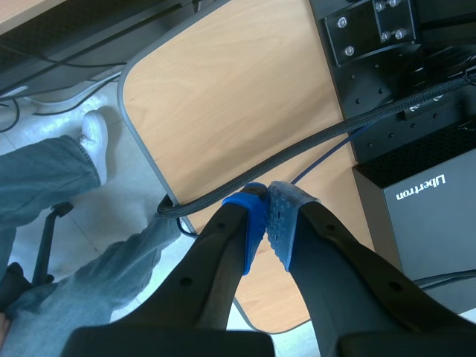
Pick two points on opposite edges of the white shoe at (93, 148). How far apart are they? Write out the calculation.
True size ≈ 7.0 cm
Edge pixels: (83, 148), (106, 148)
Size in pixels = 106 - 83 = 23 px
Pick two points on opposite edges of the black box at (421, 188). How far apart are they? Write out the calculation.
True size ≈ 17.7 cm
Edge pixels: (413, 141), (436, 274)
Size in pixels = sqrt((436 - 413)^2 + (274 - 141)^2) = 135 px
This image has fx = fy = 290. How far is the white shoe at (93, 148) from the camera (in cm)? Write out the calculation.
Depth = focal length * true size / size in pixels = 290 * 7.0 / 23 = 88.3 cm
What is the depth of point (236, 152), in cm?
36.9
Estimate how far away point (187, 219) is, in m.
0.403
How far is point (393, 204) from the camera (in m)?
0.332
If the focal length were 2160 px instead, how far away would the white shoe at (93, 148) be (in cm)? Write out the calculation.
Depth = focal length * true size / size in pixels = 2160 * 7.0 / 23 = 657.4 cm
